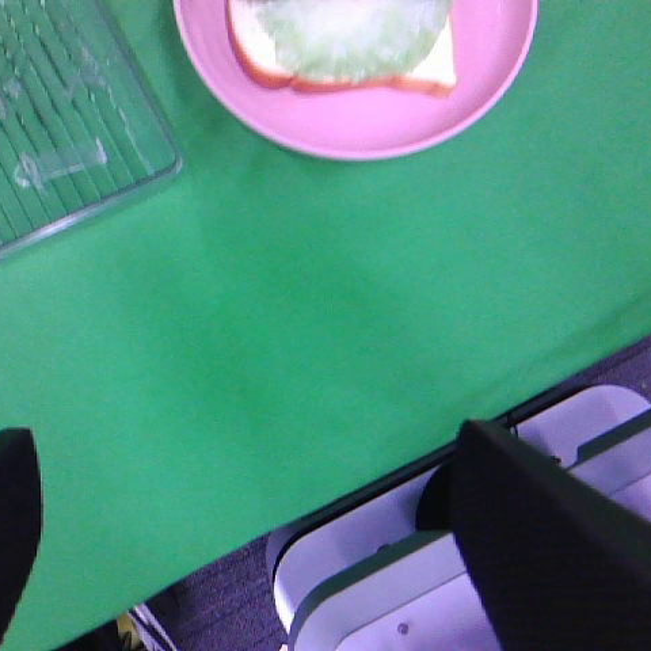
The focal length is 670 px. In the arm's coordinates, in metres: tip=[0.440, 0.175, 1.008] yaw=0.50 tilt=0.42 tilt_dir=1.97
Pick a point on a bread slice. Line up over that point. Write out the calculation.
Bread slice: pixel (254, 46)
Spot straight below the gripper: (213, 373)
Gap right in the image ≈ 0.021 m
Gap up in the image ≈ 0.190 m
Image right, in the arm's axes = (cos(yaw), sin(yaw)) = (cos(0.50), sin(0.50)) = (0.878, 0.479)
Image up, in the arm's axes = (-sin(yaw), cos(yaw)) = (-0.479, 0.878)
Move = gap right × image right + gap up × image up = 0.021 × (0.878, 0.479) + 0.190 × (-0.479, 0.878) = (-0.073, 0.177) m
Target = tip + move = (0.440, 0.175) + (-0.073, 0.177) = (0.367, 0.352) m
Length of the move = √((-0.073)² + 0.177²) = 0.191 m
Lined up already (within 0.02 m)? 0.191 ≥ 0.02, so no
